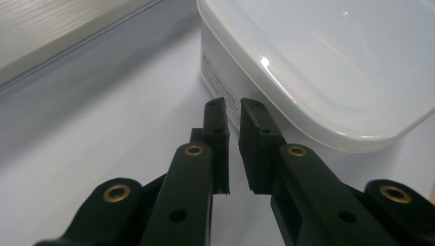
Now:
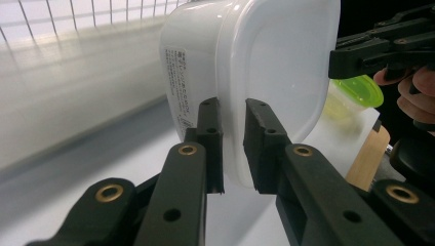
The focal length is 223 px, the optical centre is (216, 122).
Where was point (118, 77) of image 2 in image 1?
out of view
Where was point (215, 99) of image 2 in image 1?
moved
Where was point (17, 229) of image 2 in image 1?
[63, 133]
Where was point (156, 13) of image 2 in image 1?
out of view
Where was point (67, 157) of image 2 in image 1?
[99, 50]
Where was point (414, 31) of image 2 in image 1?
out of view
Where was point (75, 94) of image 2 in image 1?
out of view
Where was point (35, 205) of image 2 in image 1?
[75, 106]
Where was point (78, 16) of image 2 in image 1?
out of view
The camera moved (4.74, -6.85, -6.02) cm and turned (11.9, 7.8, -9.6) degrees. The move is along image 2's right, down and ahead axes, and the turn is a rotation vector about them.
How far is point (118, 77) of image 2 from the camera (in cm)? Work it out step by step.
In image 1: out of view, so can't triangulate
Depth ≈ 27.4 cm
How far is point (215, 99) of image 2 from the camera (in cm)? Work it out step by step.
In image 1: it moved, so can't triangulate
Depth ≈ 11.0 cm
